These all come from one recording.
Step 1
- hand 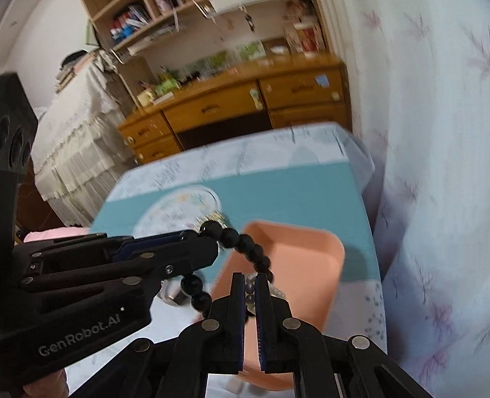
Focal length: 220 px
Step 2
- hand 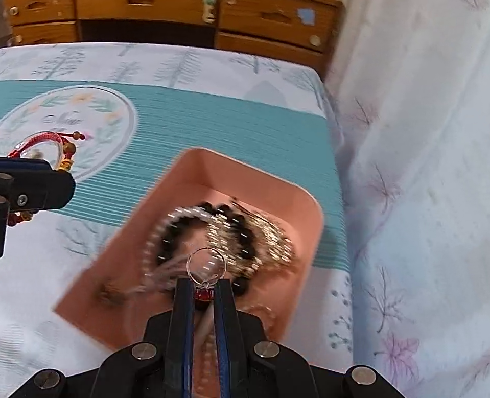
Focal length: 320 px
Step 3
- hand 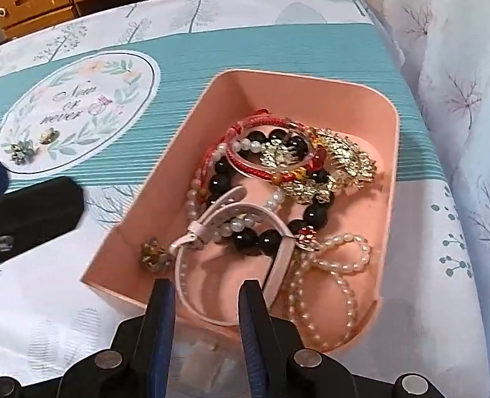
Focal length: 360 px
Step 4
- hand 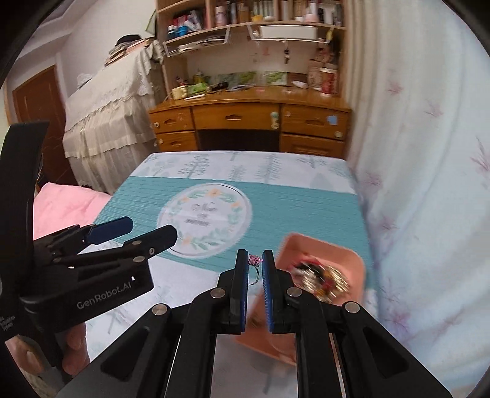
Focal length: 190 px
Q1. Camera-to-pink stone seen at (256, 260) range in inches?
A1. Maybe 11.8 inches.

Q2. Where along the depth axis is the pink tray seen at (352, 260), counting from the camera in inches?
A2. Looks like 10.1 inches.

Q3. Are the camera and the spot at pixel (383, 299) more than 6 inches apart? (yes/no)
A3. Yes

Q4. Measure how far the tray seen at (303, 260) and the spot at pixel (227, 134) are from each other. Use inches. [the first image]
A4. Looks like 34.8 inches.

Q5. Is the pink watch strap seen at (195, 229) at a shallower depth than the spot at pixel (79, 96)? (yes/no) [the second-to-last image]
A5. Yes

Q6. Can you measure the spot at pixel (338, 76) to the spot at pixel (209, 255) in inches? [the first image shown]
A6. approx 35.0 inches

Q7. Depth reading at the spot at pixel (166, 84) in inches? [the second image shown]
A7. About 16.1 inches from the camera.

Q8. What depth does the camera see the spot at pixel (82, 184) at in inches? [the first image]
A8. The depth is 53.2 inches.

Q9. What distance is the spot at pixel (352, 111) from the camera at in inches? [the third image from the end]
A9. That's 26.4 inches.

